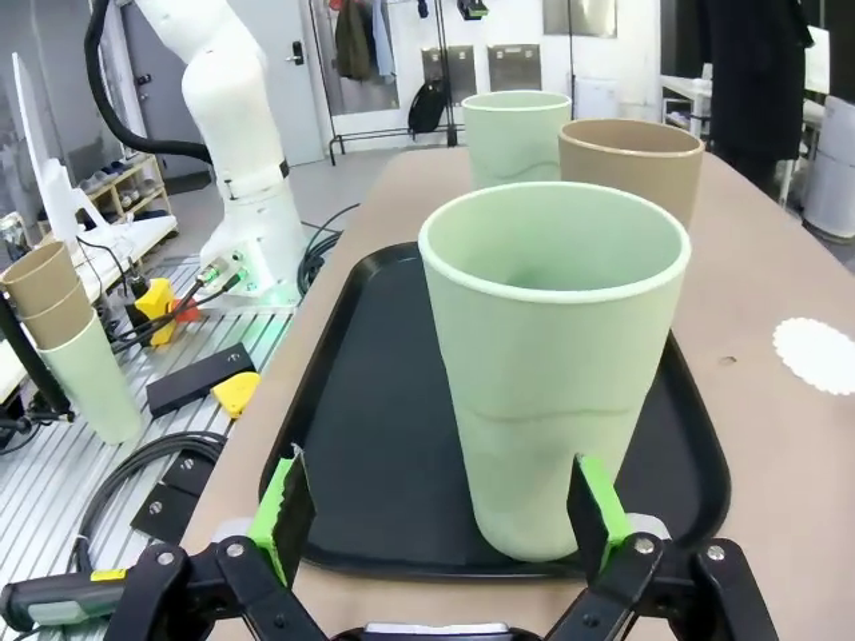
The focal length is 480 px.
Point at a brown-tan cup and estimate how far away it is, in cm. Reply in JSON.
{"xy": [651, 160], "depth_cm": 21.2}
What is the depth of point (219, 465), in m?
0.287
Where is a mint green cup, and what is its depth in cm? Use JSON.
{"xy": [556, 277], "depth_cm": 19.4}
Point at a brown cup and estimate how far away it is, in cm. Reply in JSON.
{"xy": [67, 319], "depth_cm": 40.8}
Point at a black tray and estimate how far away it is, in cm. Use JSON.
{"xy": [369, 417], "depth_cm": 31.1}
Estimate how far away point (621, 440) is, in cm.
16.2
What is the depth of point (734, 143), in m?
1.664
